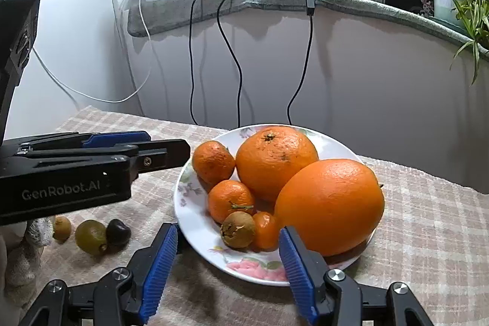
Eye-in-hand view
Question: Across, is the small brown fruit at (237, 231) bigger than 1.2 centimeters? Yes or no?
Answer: Yes

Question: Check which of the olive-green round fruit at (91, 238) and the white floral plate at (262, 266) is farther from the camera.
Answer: My answer is the olive-green round fruit.

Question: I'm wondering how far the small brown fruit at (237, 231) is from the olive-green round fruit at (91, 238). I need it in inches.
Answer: It comes to 5.0 inches.

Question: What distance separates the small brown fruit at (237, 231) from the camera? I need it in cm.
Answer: 15.2 centimeters, roughly.

